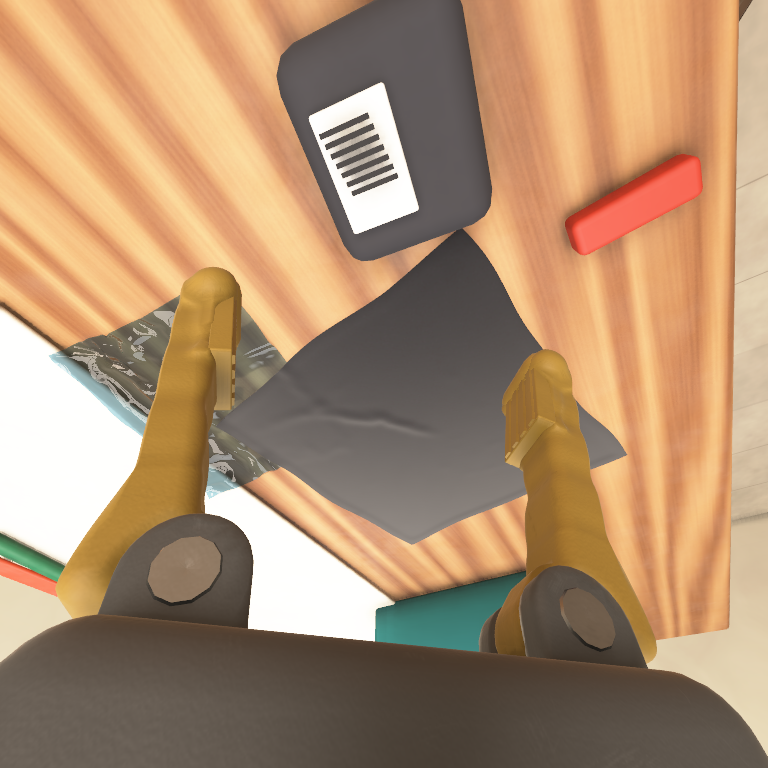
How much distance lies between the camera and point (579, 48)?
0.782 ft

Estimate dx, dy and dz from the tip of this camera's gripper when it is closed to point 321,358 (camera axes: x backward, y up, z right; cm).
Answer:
(-25.4, 1.2, -6.7)

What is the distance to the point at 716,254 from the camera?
1.052 ft

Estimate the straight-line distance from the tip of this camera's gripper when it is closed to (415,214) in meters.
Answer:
0.169

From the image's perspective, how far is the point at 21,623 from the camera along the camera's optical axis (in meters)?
1.586

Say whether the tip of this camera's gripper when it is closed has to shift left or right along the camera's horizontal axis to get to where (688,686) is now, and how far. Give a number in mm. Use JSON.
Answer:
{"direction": "right", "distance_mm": 38}

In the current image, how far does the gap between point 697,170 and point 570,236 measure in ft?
0.283

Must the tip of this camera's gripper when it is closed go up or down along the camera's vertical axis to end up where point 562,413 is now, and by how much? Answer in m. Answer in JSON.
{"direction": "down", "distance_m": 0.024}

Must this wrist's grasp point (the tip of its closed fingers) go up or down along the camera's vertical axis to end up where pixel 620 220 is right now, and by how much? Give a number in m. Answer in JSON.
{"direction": "up", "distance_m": 0.111}

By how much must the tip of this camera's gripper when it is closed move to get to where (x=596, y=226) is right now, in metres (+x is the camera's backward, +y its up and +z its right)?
(-0.149, 0.107, 0.164)

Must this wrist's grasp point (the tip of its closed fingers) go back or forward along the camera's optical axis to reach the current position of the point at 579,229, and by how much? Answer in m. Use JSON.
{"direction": "forward", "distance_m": 0.151}

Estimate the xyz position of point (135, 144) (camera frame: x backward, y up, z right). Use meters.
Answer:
(-0.272, 0.178, -0.184)

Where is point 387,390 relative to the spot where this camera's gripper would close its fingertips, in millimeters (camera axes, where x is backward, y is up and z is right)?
(-281, -22, 3)

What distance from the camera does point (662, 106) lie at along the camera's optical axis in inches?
10.11

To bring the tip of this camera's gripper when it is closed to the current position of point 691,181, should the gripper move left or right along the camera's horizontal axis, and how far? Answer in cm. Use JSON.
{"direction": "right", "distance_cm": 22.1}

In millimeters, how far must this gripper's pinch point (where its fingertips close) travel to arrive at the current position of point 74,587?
104

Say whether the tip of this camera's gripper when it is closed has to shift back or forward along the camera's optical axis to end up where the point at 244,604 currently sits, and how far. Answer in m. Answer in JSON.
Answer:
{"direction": "back", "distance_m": 0.085}

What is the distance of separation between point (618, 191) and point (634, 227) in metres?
0.030

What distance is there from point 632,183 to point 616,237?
0.039 meters

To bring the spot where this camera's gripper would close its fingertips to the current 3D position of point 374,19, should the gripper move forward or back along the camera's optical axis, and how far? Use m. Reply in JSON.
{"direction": "forward", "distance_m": 0.069}
